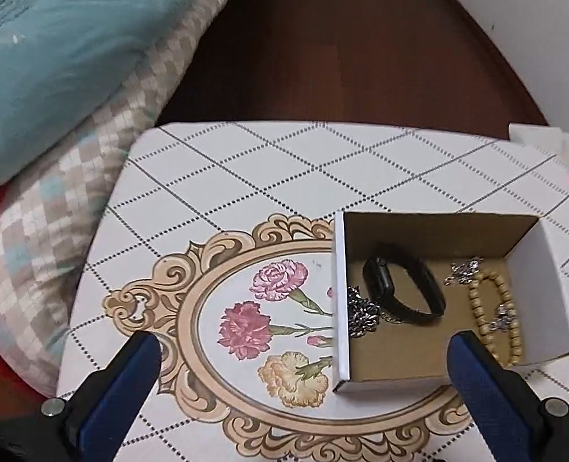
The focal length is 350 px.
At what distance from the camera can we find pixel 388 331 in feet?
0.861

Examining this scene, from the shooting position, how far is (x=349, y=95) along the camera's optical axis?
1095 mm

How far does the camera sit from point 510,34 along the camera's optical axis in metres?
1.050

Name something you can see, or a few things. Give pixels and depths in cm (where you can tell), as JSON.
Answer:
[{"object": "open cardboard box", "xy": [543, 283], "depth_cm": 22.2}, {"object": "black wristband", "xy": [404, 288], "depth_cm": 27.9}, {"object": "blue quilt", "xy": [32, 61], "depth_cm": 28.8}, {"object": "table", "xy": [242, 163], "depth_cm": 36.3}, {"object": "silver chain", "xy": [362, 317]}, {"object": "beige bead bracelet", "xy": [498, 317]}]

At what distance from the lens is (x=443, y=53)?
49.66 inches

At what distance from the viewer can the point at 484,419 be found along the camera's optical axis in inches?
2.94

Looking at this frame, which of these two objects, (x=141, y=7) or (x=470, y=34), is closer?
(x=141, y=7)

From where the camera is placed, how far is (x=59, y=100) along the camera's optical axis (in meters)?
0.326

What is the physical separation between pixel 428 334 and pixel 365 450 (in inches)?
4.18

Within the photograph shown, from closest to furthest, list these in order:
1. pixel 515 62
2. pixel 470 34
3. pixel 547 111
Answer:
pixel 547 111 < pixel 515 62 < pixel 470 34

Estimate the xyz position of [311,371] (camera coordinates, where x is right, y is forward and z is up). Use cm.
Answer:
(2.0, 25.2, -10.7)

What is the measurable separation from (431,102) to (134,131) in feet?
3.319

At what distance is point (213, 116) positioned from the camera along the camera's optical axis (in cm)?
106.2

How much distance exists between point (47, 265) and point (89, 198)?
98 mm

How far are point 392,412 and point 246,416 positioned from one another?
11.0 centimetres

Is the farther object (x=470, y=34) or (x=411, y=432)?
(x=470, y=34)

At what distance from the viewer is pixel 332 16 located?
143.5 centimetres

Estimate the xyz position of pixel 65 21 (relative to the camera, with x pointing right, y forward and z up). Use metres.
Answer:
(-0.284, 0.321, 0.266)
